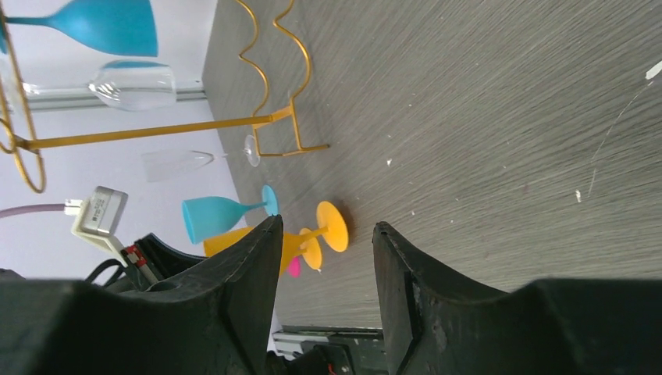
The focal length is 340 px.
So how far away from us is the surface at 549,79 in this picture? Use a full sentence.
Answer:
The surface at 549,79 appears at a camera distance of 22.5 cm.
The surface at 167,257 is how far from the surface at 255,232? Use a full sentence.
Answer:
The distance separating the surface at 255,232 and the surface at 167,257 is roughly 25.0 cm.
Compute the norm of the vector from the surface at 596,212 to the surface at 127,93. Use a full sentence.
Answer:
Between the surface at 596,212 and the surface at 127,93, the distance is 52.3 cm.
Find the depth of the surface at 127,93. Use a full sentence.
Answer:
The z-distance from the camera to the surface at 127,93 is 44.8 cm.
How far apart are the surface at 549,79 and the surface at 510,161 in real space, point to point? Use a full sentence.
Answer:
The actual distance between the surface at 549,79 and the surface at 510,161 is close to 6.4 cm.
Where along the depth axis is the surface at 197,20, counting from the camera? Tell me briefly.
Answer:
The depth of the surface at 197,20 is 77.0 cm.
